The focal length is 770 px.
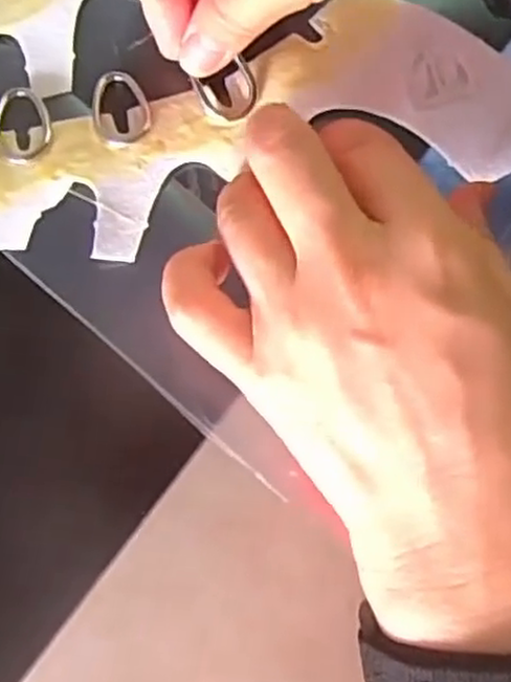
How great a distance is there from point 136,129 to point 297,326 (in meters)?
0.11

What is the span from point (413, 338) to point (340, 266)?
0.02 m

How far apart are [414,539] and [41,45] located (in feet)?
0.65

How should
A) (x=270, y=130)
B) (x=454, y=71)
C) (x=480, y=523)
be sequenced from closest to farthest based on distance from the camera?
(x=480, y=523)
(x=270, y=130)
(x=454, y=71)

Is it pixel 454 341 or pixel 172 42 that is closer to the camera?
pixel 454 341

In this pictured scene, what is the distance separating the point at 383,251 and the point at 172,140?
10.2 cm

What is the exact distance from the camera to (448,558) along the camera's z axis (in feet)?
0.58

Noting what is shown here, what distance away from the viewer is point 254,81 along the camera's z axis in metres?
0.26

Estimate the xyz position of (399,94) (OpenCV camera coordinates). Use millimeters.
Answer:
(47, -80, 245)

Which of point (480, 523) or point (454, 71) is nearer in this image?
point (480, 523)

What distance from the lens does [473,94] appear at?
0.24 metres

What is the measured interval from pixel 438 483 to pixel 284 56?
0.507 ft

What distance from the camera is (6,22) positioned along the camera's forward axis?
0.26 meters

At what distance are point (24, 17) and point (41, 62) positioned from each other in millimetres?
17

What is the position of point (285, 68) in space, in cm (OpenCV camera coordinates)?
(1.0, -9.3, 25.5)

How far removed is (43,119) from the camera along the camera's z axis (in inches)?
9.95

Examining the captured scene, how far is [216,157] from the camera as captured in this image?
0.26m

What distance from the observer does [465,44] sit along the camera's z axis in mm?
242

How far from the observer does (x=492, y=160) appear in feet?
0.82

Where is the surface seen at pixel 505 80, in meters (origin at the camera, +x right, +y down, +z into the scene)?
(0.081, -0.085, 0.244)

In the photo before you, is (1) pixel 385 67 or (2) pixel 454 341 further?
(1) pixel 385 67

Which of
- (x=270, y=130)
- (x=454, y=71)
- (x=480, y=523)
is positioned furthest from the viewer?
(x=454, y=71)

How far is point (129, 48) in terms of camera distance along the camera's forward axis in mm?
262
